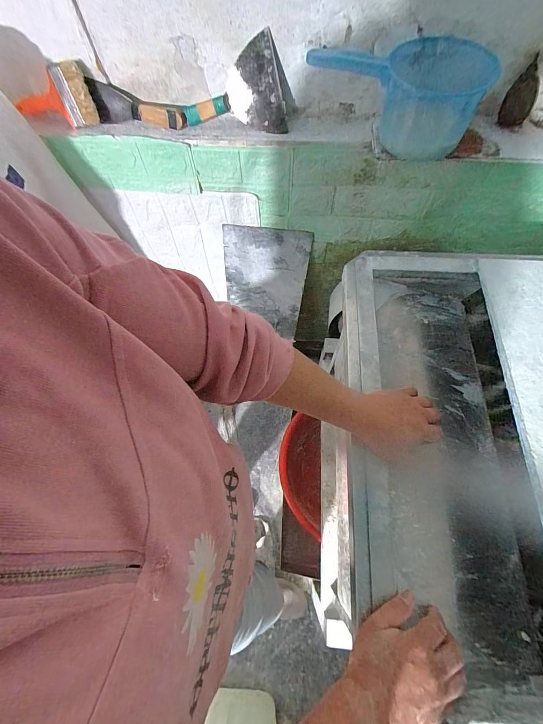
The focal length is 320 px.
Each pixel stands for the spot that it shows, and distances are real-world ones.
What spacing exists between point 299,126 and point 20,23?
18.65 inches

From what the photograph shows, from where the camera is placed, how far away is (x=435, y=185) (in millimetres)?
661

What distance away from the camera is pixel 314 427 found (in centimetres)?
125.6

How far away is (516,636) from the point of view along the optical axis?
412mm

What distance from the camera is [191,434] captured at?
0.815ft

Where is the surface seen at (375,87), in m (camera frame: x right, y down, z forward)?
(0.185, -0.490, 0.565)

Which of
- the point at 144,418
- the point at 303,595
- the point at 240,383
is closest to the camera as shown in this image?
the point at 144,418

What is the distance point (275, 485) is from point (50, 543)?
120.0cm

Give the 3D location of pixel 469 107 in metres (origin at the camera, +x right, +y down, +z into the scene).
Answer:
(0.310, -0.397, 0.495)

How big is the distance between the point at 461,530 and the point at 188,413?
42.5cm

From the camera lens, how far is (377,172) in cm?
64.6

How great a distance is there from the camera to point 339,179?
666 mm

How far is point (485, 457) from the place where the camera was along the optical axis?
1.656 feet

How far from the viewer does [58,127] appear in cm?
63.0

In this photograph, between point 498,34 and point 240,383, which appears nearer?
point 240,383

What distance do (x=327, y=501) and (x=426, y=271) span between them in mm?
639

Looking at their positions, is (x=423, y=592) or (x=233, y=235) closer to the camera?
(x=423, y=592)

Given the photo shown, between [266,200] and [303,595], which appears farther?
[303,595]

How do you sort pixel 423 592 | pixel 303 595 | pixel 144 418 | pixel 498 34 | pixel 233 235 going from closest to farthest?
pixel 144 418
pixel 423 592
pixel 498 34
pixel 233 235
pixel 303 595

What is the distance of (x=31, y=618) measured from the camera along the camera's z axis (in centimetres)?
13.7

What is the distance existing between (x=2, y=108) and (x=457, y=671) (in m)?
1.02

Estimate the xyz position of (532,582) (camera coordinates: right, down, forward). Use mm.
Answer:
(361, 305, 439)

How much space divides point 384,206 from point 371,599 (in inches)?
28.68
